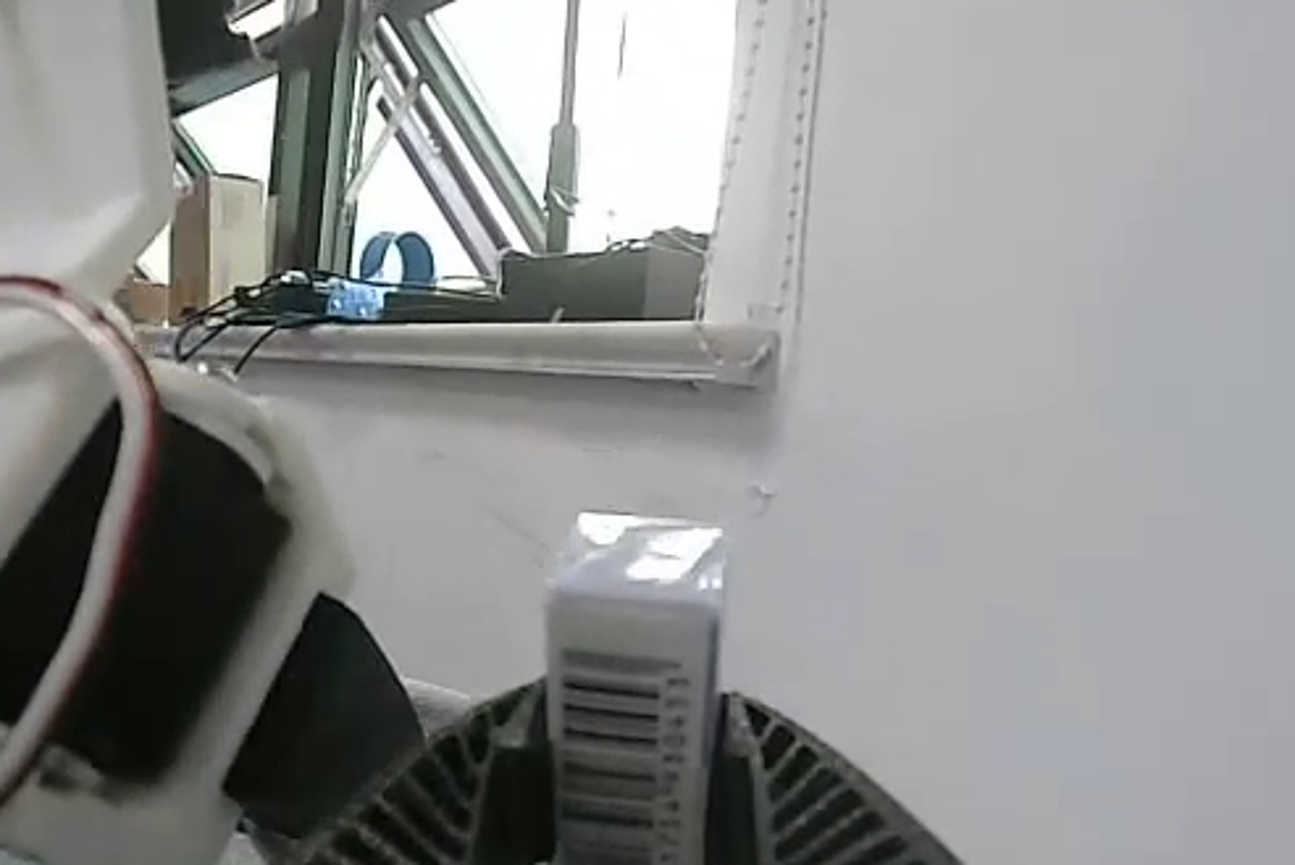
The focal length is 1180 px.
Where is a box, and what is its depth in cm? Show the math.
Position in the image: (631, 818)
Endpoints: (555, 805), (707, 805)
Size in the image = 707 - 555 = 152 px
True size ≈ 1.6 cm
Depth = focal length * true size / size in the image = 1180 * 1.6 / 152 = 12.4 cm
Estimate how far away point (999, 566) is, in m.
0.506
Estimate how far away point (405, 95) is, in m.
1.241
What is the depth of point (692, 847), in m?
0.125
